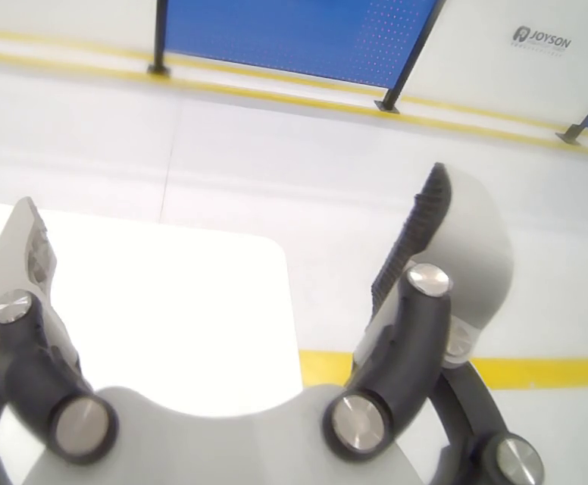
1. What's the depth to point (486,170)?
~207 cm
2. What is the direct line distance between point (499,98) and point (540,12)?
~55 cm
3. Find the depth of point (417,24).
~198 cm
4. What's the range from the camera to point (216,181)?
~145 cm
